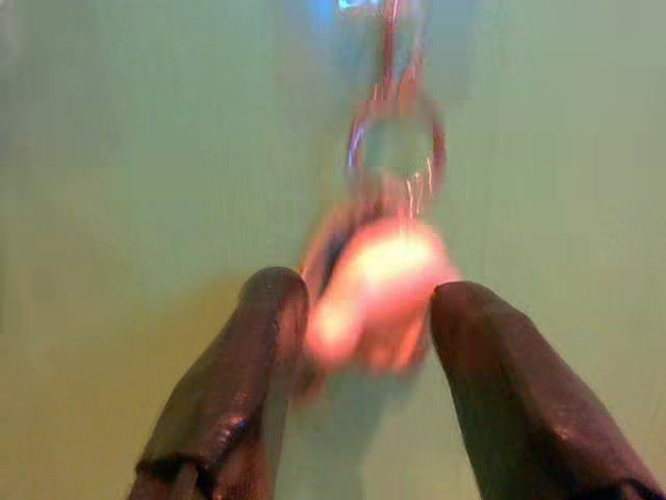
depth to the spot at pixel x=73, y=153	4 inches
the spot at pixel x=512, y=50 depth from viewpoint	5 inches
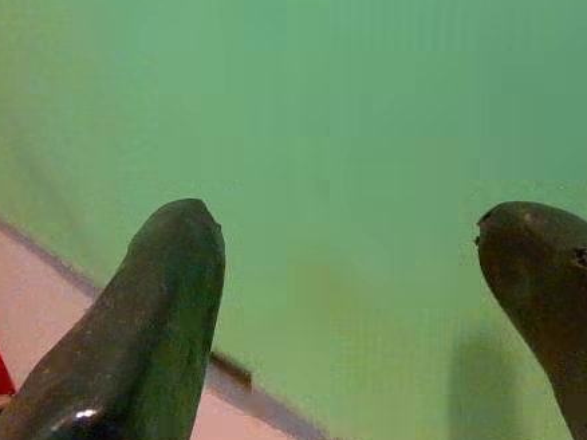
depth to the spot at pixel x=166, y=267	3 inches
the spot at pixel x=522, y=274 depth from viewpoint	4 inches
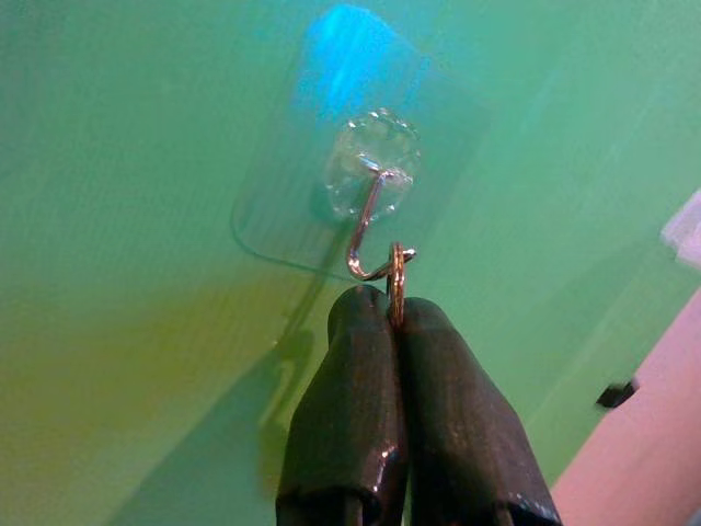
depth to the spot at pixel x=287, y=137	4 inches
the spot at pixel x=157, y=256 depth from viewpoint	4 inches
